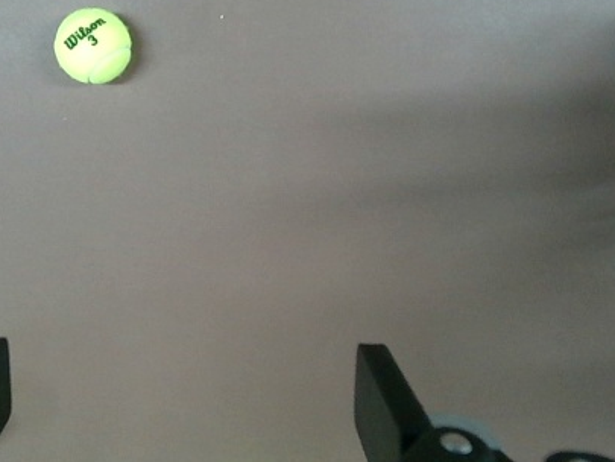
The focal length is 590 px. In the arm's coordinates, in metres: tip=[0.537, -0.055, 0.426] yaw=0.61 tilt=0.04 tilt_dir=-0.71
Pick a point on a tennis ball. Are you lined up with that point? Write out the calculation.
Tennis ball: at (91, 41)
Spot straight below the gripper: (206, 163)
Gap right in the image ≈ -0.098 m
Gap up in the image ≈ 0.118 m
Image right, in the arm's axes = (cos(yaw), sin(yaw)) = (cos(0.61), sin(0.61)) = (0.820, 0.573)
Image up, in the arm's axes = (-sin(yaw), cos(yaw)) = (-0.573, 0.820)
Move = gap right × image right + gap up × image up = -0.098 × (0.820, 0.573) + 0.118 × (-0.573, 0.820) = (-0.148, 0.041) m
Target = tip + move = (0.537, -0.055) + (-0.148, 0.041) = (0.389, -0.014) m
Length of the move = √((-0.148)² + 0.041²) = 0.154 m
Lined up (within 0.02 m)? 0.154 ≥ 0.02, so no
